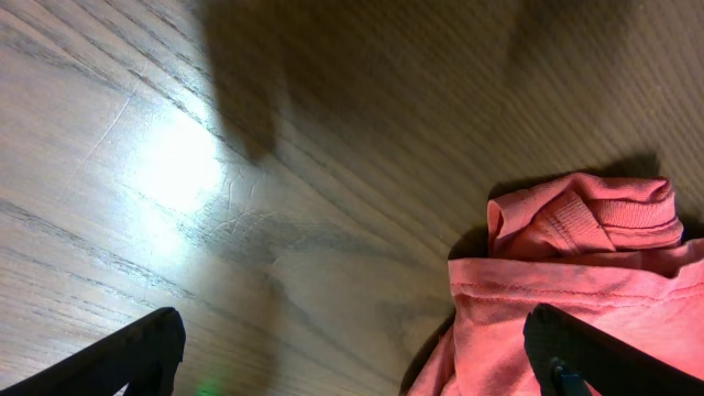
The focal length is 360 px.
If I'm looking through this camera, how far away is the surface at 415,141? Report lengths in cm. ~14.7 centimetres.
The surface at 398,153 is how far from the camera? Report lengths in cm. ~14.9 centimetres.
How far is the surface at 114,268 from me, looking through this camera? Report lengths in cm. ~15.4 centimetres.
How far away does the surface at 404,336 sit from the point where this was shot? Report lengths in cm. ~20.5 centimetres.
Determine whether the surface at 378,75 is positioned at a distance of less than 30 centimetres from the camera. Write 1 for yes and 0 for no. 1
